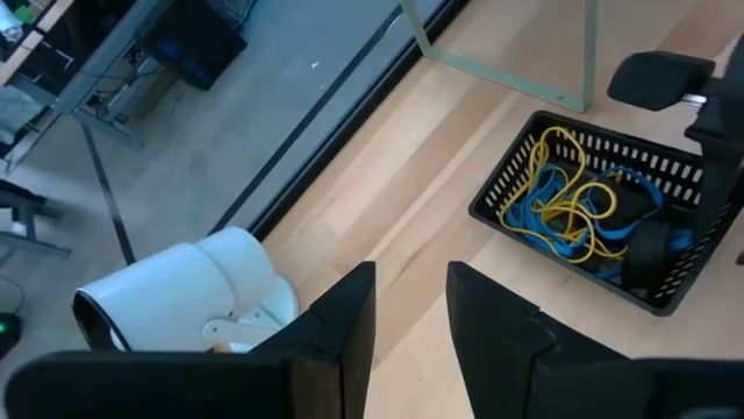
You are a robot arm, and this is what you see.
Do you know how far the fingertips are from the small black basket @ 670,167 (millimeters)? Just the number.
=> 269
